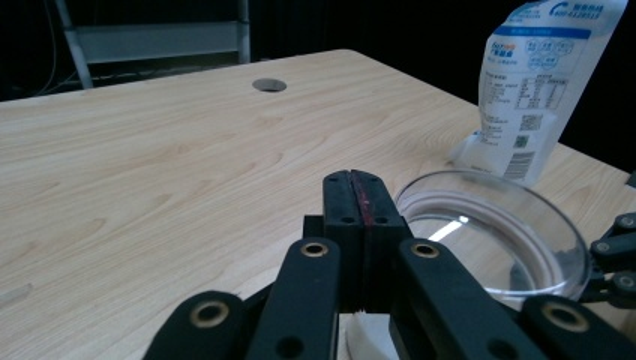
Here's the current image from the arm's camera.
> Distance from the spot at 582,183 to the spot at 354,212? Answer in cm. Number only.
40.6
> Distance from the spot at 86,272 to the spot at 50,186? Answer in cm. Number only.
10.3
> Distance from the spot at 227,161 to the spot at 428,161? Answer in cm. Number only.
21.8
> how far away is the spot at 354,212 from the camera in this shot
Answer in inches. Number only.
3.4
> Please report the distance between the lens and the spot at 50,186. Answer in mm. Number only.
264
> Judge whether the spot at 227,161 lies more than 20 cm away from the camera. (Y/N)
Y
